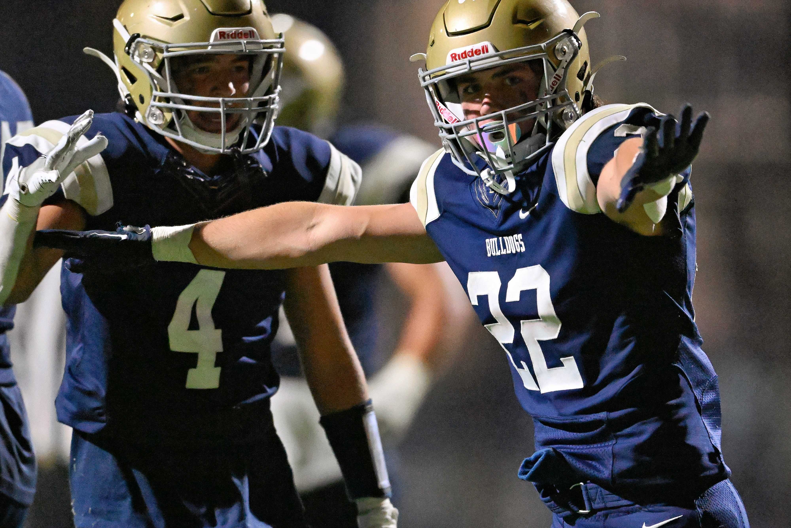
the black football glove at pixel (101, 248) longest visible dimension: 20 cm
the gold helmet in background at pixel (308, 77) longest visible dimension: 26 cm
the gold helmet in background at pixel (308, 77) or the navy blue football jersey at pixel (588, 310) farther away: The gold helmet in background
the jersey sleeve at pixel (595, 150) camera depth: 183 cm
